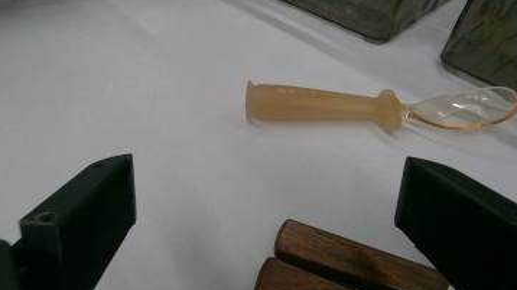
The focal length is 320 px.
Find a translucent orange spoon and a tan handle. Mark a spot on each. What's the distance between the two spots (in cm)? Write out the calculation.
Translucent orange spoon: pixel (471, 110), depth ≈ 15.8 cm
Tan handle: pixel (277, 103), depth ≈ 16.3 cm
Offset across the image ≈ 9.8 cm
Depth offset = 16.3 − 15.8 = 0.5 cm
Straight-line distance = √(offset across the image² + depth offset²) = √(9.8² + 0.5²) = 9.8 cm
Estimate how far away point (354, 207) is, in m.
0.135
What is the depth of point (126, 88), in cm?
20.5
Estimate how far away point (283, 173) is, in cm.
15.0
